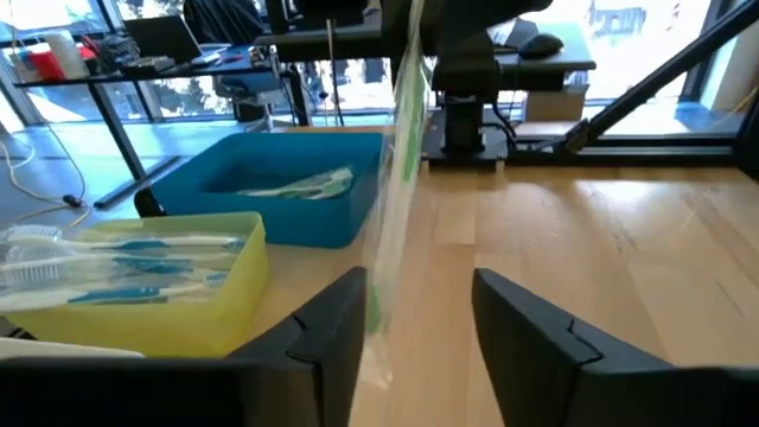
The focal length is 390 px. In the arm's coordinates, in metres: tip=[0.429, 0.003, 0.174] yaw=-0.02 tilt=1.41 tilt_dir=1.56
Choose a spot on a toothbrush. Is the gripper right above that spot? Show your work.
Toothbrush: at (21, 235)
Where the gripper would land: below the image
Offset right in the image ≈ -0.302 m
Offset up in the image ≈ 0.168 m
Image right, in the arm's axes = (cos(yaw), sin(yaw)) = (cos(-0.02), sin(-0.02)) = (1.000, -0.020)
Image up, in the arm's axes = (-sin(yaw), cos(yaw)) = (0.020, 1.000)
Move = offset right * image right + offset up * image up = -0.302 * (1.000, -0.020) + 0.168 * (0.020, 1.000) = (-0.299, 0.174) m
Target = tip + move = (0.429, 0.003) + (-0.299, 0.174) = (0.130, 0.177) m
Length of the move = sqrt((-0.299)^2 + 0.174^2) = 0.346 m
Lined up (within 0.02 m)? 0.346 >= 0.02, so no
